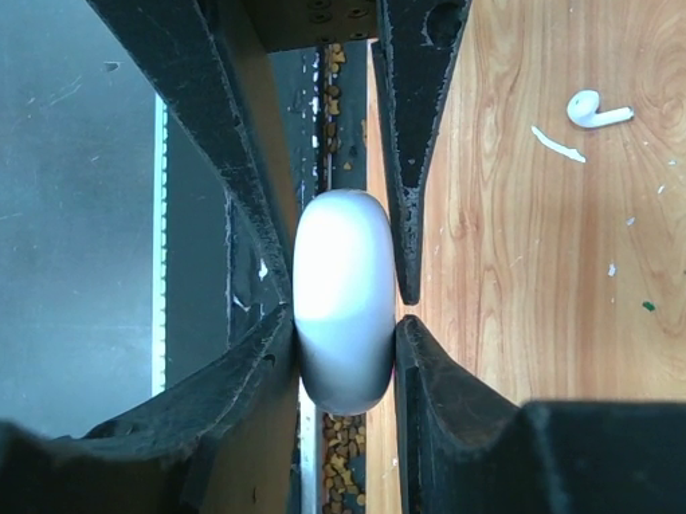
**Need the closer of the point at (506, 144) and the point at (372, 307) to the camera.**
point at (372, 307)

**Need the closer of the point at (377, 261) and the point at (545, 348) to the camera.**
point at (377, 261)

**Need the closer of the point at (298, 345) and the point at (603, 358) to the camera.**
point at (298, 345)

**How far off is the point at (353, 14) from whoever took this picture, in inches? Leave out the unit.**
5.6

